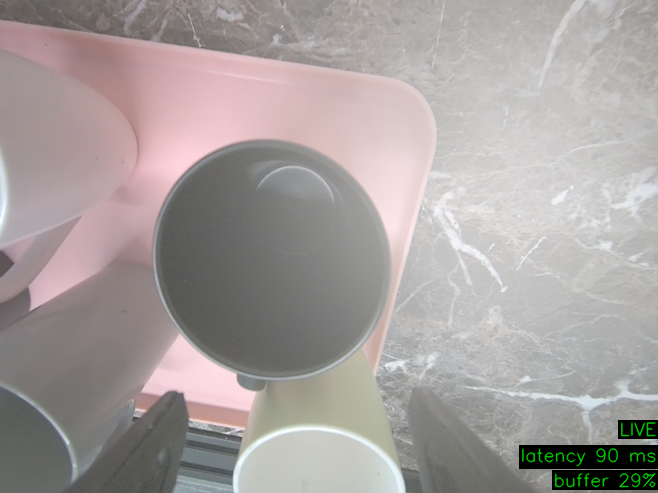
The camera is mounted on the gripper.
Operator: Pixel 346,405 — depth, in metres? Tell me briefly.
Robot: Looks like 0.142 meters.
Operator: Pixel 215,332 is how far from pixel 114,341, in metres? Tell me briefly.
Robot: Roughly 0.076 meters.
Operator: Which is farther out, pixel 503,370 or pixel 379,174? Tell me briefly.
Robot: Pixel 503,370 is further.
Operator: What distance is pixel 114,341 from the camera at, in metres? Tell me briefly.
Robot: Around 0.149 meters.
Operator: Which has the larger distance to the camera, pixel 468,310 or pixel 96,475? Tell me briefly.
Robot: Farther: pixel 468,310
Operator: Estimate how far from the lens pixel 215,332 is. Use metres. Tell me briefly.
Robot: Close to 0.122 meters.
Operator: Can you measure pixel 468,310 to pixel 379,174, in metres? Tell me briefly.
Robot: Looks like 0.121 meters.
